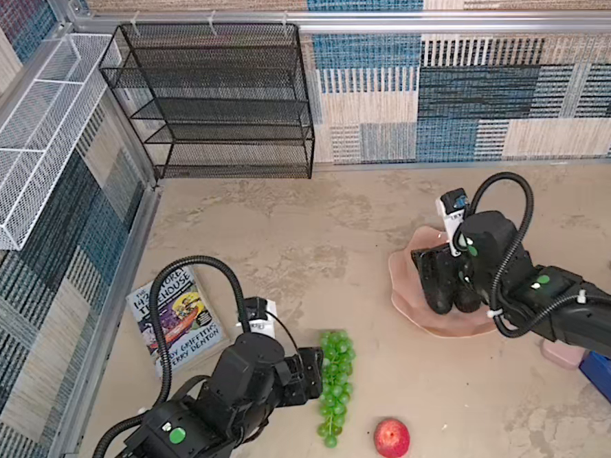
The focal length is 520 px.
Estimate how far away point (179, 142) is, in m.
1.174
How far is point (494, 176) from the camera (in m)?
0.712
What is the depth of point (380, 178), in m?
1.212
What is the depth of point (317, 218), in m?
1.145
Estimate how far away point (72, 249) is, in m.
0.962
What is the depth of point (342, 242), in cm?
111.0
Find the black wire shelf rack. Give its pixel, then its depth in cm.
(207, 101), 112.9 cm
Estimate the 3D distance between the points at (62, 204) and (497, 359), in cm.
82.7
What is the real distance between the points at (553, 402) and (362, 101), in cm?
70.5
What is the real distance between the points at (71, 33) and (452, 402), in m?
0.931
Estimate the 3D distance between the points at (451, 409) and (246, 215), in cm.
59.8
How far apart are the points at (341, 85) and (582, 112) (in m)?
0.543
